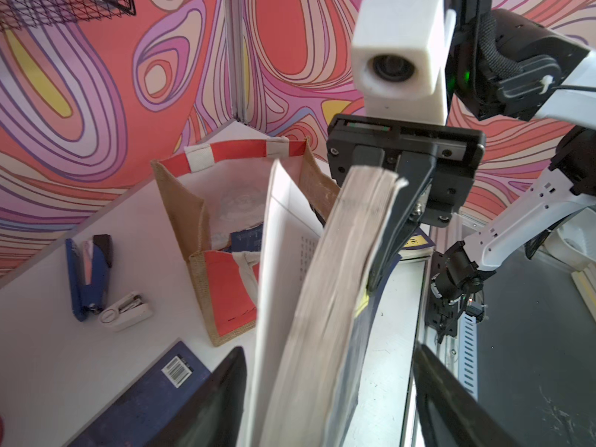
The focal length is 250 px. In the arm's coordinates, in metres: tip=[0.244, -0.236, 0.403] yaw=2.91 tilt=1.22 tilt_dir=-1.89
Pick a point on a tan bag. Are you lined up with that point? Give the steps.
Tan bag: pixel (206, 218)
Where the gripper would land, going straight down: (272, 436)
Gap right in the picture ≈ -0.124 m
Gap up in the picture ≈ 0.190 m
Picture right, in the arm's axes = (cos(yaw), sin(yaw)) = (cos(2.91), sin(2.91)) = (-0.973, 0.230)
Picture up, in the arm's axes = (-sin(yaw), cos(yaw)) = (-0.230, -0.973)
Move = gap right × picture right + gap up × picture up = -0.124 × (-0.973, 0.230) + 0.190 × (-0.230, -0.973) = (0.077, -0.213) m
Target = tip + move = (0.244, -0.236) + (0.077, -0.213) = (0.321, -0.449) m
Length of the move = √(0.077² + (-0.213)²) = 0.226 m
Lined up (within 0.02 m)? 0.226 ≥ 0.02, so no
